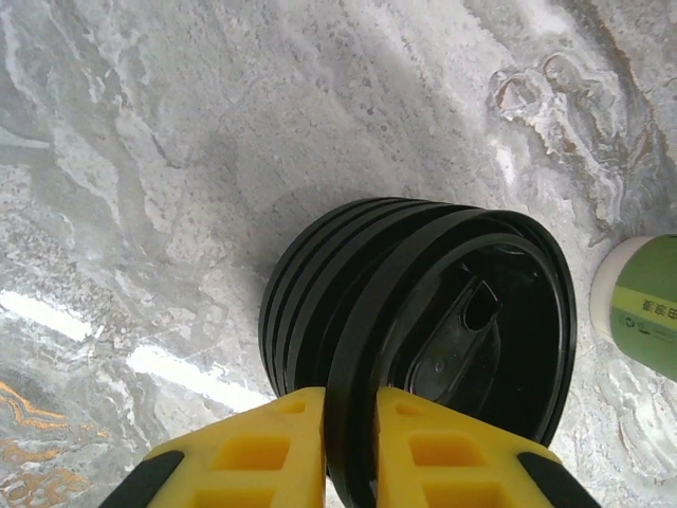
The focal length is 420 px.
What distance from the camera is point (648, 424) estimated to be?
0.833ft

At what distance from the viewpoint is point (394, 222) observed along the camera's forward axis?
0.356ft

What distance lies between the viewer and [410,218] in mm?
109

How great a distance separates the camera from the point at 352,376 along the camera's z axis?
0.269 ft

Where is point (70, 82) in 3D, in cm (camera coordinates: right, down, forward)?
(-8.2, -5.2, 12.4)

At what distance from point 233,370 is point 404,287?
0.098 metres

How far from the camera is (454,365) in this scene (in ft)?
0.432

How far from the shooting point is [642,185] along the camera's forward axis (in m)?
0.211

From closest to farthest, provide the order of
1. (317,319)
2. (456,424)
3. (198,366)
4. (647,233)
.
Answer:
(456,424), (317,319), (198,366), (647,233)

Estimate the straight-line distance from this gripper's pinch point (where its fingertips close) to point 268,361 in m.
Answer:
0.052

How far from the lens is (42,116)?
0.123 metres

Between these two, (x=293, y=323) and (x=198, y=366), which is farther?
(x=198, y=366)

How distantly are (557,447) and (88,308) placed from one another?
242mm

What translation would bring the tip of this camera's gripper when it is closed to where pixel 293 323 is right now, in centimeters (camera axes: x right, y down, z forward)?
(-1.5, -1.6, 2.4)

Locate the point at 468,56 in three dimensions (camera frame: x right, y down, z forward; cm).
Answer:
(5.0, -7.9, 16.5)

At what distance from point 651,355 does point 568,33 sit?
148mm

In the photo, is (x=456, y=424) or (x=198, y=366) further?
(x=198, y=366)

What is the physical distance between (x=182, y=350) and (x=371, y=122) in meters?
0.110

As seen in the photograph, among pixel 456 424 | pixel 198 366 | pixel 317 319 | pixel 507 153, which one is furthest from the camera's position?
pixel 507 153

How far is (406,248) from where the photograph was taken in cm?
9.2

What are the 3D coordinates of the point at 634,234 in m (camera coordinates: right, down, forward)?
(0.153, -0.011, 0.216)

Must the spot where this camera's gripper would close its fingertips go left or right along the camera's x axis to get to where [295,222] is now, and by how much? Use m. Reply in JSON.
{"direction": "left", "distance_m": 0.019}

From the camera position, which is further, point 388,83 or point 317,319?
point 388,83

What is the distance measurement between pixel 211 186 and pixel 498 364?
0.380 ft

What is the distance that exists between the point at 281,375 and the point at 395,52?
4.80 inches

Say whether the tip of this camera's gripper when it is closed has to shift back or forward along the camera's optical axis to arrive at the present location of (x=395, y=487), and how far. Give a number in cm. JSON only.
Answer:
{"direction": "back", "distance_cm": 3.8}

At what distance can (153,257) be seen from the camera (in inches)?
5.56
